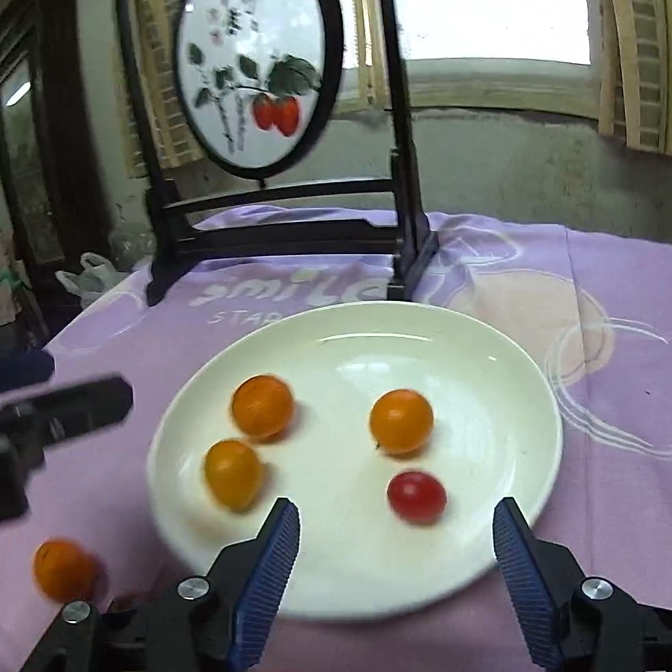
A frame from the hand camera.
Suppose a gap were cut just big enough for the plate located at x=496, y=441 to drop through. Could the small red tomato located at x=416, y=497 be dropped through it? Yes
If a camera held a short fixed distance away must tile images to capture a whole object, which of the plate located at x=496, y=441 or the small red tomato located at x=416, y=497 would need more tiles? The plate
